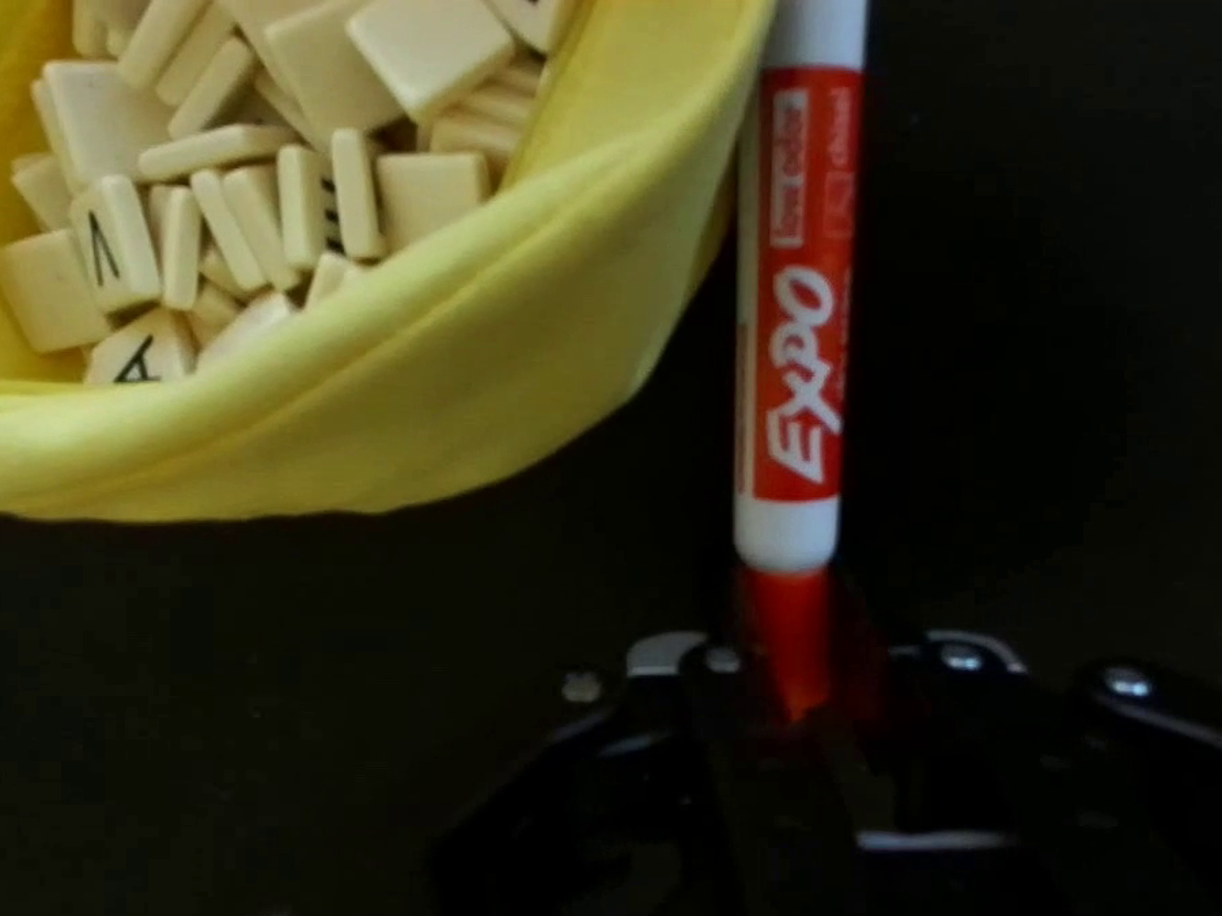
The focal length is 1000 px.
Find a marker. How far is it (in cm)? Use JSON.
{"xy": [801, 127], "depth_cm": 14.4}
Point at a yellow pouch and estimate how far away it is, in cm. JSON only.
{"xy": [432, 382], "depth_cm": 13.1}
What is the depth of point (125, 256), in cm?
15.3
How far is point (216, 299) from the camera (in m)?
0.161
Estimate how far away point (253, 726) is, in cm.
21.5
